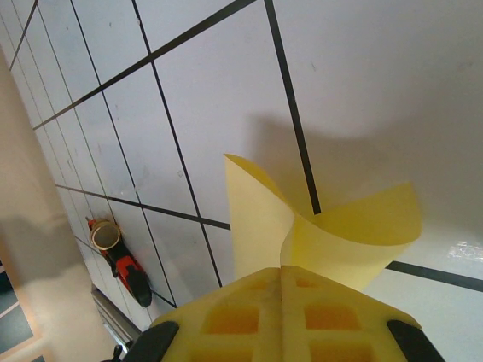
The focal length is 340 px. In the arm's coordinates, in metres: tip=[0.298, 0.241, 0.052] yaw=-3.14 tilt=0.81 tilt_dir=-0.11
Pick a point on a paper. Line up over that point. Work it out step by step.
Paper: at (358, 234)
Where the gripper would land: (340, 242)
Gap right in the image ~ 0.002 m
Gap up in the image ~ 0.002 m
Image right, in the arm's axes = (cos(yaw), sin(yaw)) = (cos(-3.14), sin(-3.14)) = (-1.000, -0.002)
Image up, in the arm's axes = (-sin(yaw), cos(yaw)) = (0.002, -1.000)
Move = gap right * image right + gap up * image up = 0.002 * (-1.000, -0.002) + 0.002 * (0.002, -1.000) = (-0.002, -0.002) m
Target = tip + move = (0.298, 0.241) + (-0.002, -0.002) = (0.296, 0.239) m
Distance to move = sqrt((-0.002)**2 + (-0.002)**2) = 0.003 m
Lined up already (within 0.02 m)? 0.003 < 0.02, so yes
